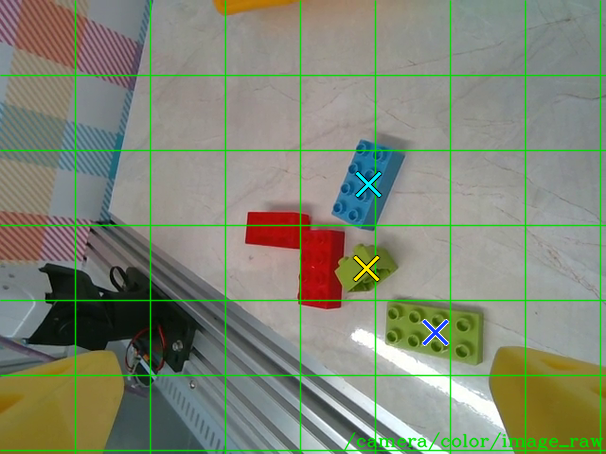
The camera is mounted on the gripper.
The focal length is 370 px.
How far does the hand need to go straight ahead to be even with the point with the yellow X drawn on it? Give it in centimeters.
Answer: 15.3 centimetres
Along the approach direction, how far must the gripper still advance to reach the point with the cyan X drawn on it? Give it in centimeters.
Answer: 19.7 centimetres
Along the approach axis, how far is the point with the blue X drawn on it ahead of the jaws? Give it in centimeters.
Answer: 12.2 centimetres
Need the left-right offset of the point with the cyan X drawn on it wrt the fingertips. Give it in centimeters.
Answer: right: 5.0 centimetres
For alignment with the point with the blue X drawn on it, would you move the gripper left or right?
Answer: right
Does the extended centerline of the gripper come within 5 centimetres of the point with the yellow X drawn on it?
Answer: no
